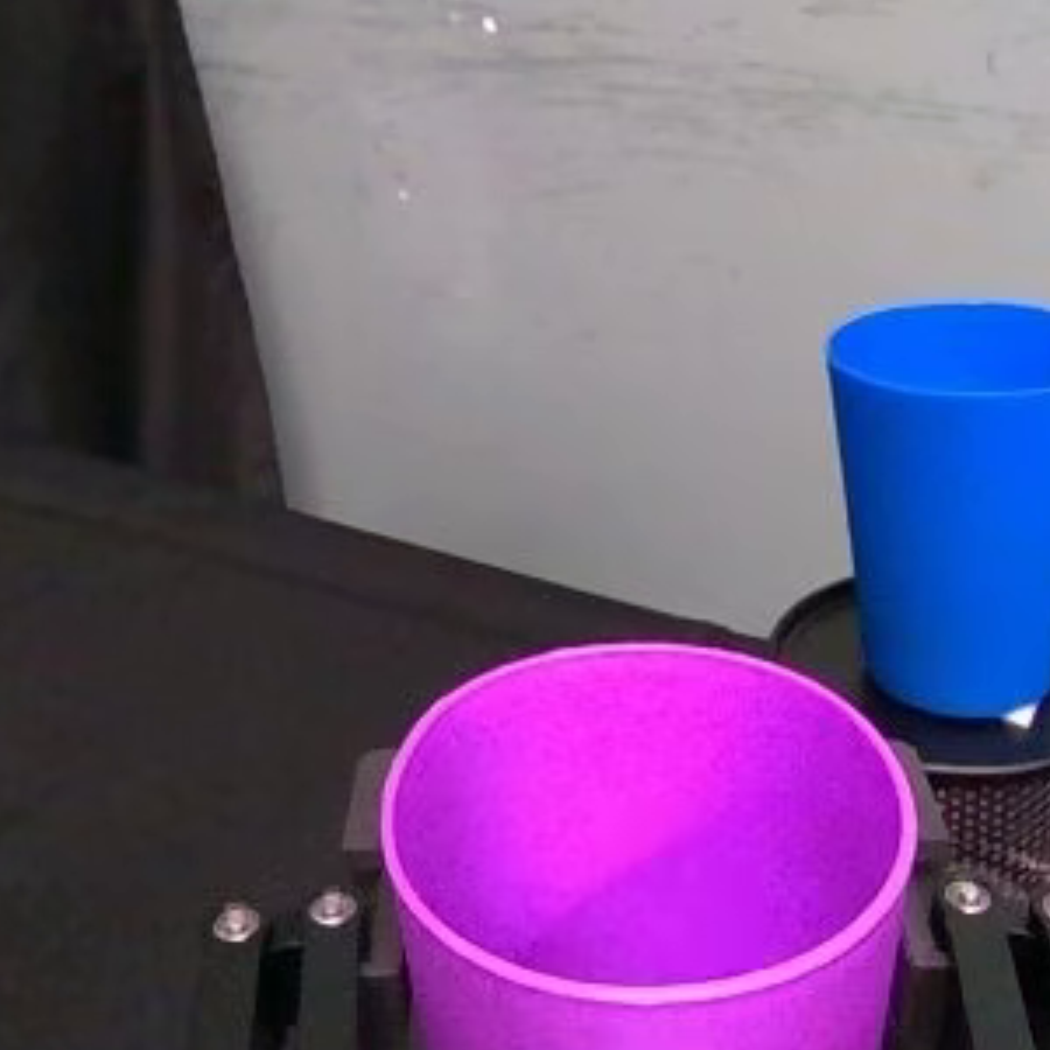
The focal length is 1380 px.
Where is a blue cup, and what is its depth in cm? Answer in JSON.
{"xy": [971, 404], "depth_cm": 27.6}
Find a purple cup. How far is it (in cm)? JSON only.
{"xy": [645, 841], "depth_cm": 16.3}
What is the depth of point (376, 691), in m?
0.507
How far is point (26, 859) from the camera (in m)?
0.432
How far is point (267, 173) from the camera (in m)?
1.000
